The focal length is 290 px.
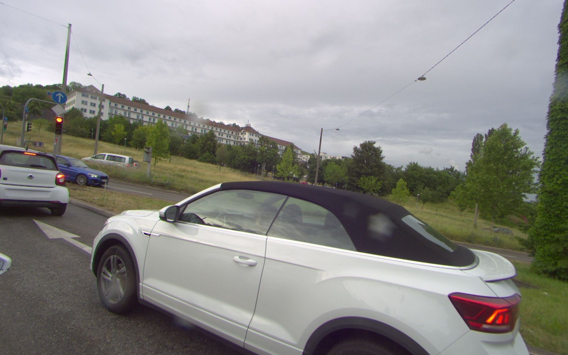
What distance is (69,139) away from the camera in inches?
2640

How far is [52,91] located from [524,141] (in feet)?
113

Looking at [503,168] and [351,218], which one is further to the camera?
[503,168]

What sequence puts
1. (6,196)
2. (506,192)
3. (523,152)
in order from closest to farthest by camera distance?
(6,196)
(506,192)
(523,152)

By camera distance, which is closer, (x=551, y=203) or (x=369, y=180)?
(x=551, y=203)

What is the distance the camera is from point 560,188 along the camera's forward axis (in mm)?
9739

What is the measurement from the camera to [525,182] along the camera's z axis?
92.4 feet

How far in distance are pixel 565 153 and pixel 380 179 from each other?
66.7 metres

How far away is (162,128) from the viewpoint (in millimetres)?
46427

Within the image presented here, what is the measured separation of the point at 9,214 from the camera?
6709 mm

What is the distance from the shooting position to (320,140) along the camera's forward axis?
44.1 metres

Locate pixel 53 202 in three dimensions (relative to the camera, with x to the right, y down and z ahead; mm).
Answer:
(-5488, 380, 6896)

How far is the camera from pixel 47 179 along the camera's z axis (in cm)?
681

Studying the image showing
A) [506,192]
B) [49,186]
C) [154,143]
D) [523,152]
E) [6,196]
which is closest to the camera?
[6,196]

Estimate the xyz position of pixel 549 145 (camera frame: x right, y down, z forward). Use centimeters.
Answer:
(943, -136, 1043)

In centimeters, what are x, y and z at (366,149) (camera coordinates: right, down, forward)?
(2189, -925, 7843)

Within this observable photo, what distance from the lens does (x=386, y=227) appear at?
1.98 metres

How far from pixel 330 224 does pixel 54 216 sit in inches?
292

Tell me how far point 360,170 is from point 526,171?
52513mm

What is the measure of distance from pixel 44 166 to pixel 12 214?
1.63 meters

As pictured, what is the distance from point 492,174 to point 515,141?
383 centimetres

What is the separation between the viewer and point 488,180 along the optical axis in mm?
26813
